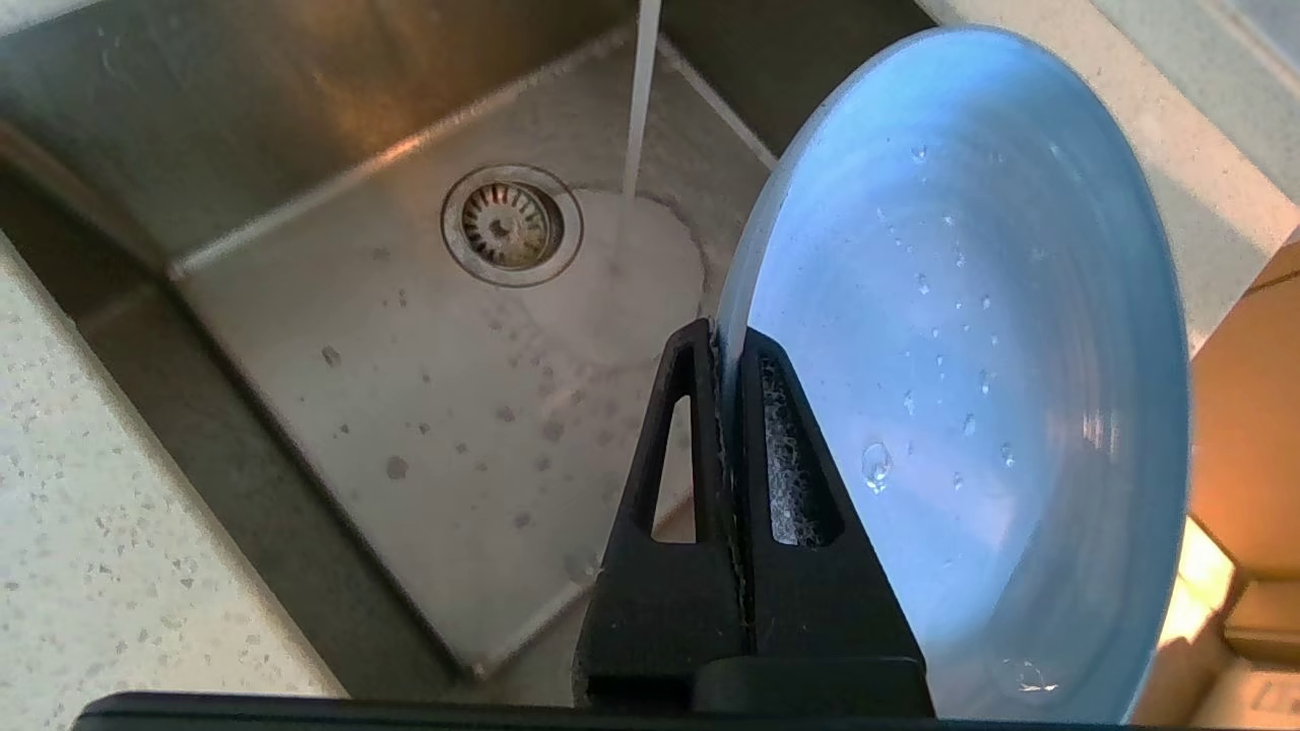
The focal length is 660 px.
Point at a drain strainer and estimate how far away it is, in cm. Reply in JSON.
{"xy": [512, 216], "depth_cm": 60.3}
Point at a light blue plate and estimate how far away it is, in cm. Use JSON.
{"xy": [955, 280], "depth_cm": 19.6}
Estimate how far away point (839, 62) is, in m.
0.52
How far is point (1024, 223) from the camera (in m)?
0.20
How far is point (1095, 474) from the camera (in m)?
0.22
